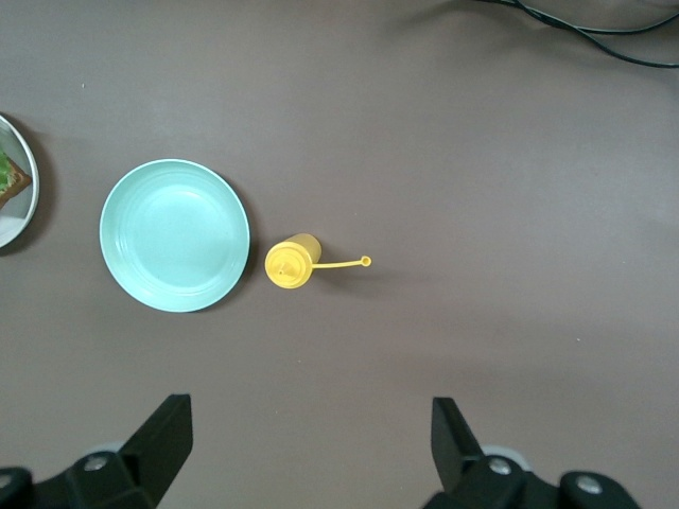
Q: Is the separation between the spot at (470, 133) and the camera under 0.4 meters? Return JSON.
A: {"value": false}
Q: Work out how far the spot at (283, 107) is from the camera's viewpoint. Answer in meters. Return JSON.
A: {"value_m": 0.531}
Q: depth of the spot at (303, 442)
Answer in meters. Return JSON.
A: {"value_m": 0.587}
